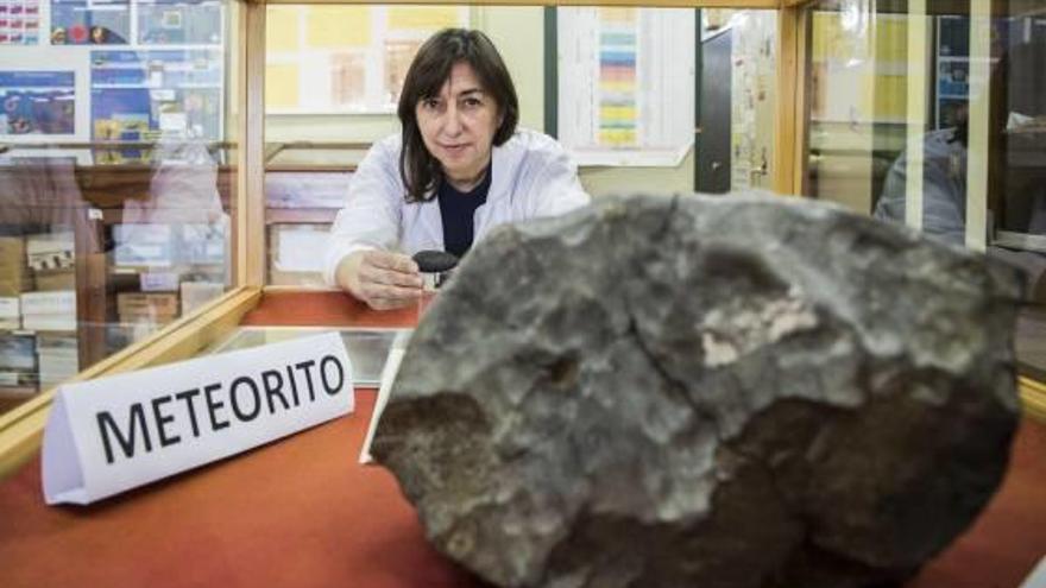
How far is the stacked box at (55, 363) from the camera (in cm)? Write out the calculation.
Edges: (51, 332), (51, 387)
Actual span: about 6.6 cm
Apparent span = 387 - 332 = 55 px
Focal length: about 970 px
Depth = focal length * actual span / apparent span = 970 * 6.6 / 55 = 116.4 cm
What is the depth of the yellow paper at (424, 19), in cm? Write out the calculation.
Edges: (387, 18), (461, 19)
Actual span: about 22.9 cm
Apparent span = sqrt((461 - 387)^2 + (19 - 18)^2) = 74 px
Depth = focal length * actual span / apparent span = 970 * 22.9 / 74 = 300.2 cm
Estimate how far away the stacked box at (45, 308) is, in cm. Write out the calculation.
Edges: (20, 310), (77, 310)
Actual span: about 7.9 cm
Apparent span = 77 - 20 = 57 px
Depth = focal length * actual span / apparent span = 970 * 7.9 / 57 = 134.4 cm
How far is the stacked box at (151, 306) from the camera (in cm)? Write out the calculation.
Edges: (116, 308), (179, 308)
Actual span: about 9.5 cm
Apparent span = 179 - 116 = 63 px
Depth = focal length * actual span / apparent span = 970 * 9.5 / 63 = 146.3 cm
